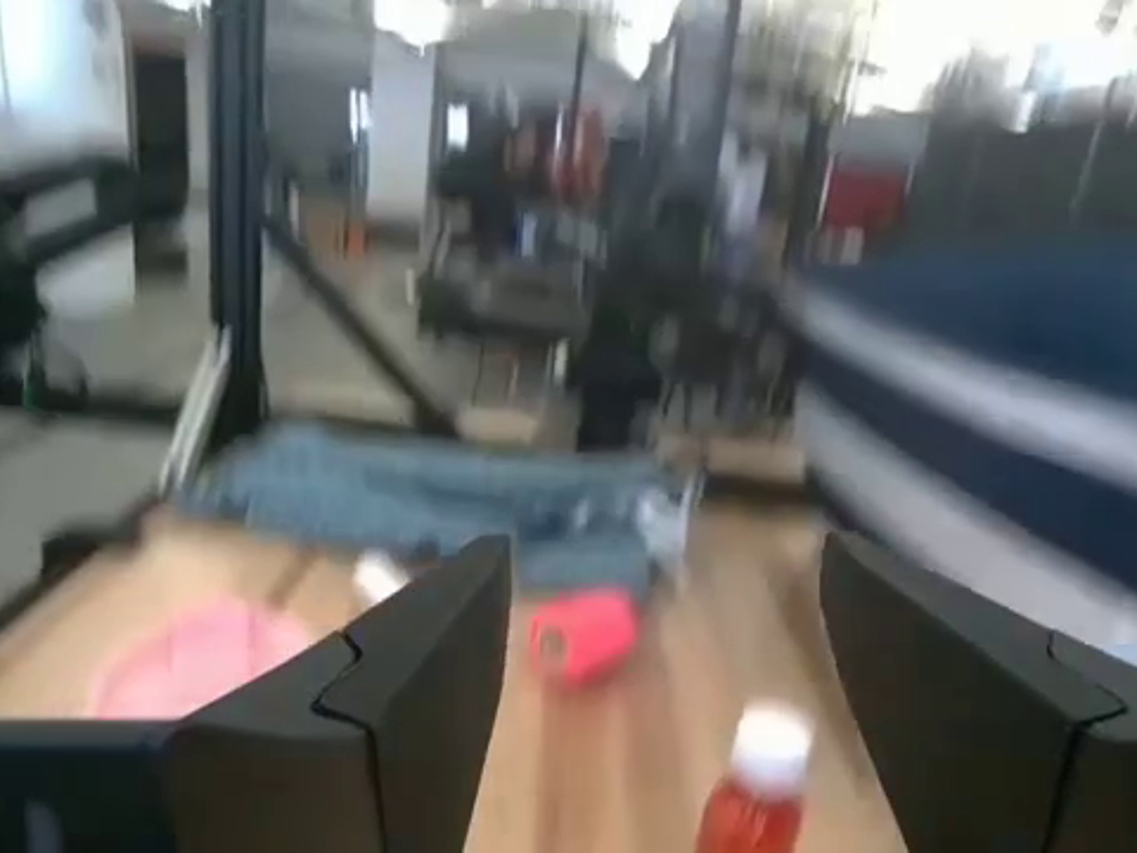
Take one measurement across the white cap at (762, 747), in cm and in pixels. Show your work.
Physical size ≈ 2.8 cm
Endpoints: (736, 743), (808, 756)
Size in pixels = √((808 − 736)² + (756 − 743)²) = 73 px
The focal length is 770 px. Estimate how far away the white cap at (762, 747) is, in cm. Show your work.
Distance from the camera = focal length × physical size / size in pixels = 770 × 2.8 / 73 = 29.5 cm
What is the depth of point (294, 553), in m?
0.561
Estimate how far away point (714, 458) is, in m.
0.803
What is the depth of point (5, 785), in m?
0.035
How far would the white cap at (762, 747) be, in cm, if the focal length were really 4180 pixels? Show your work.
Distance from the camera = focal length × physical size / size in pixels = 4180 × 2.8 / 73 = 160.3 cm
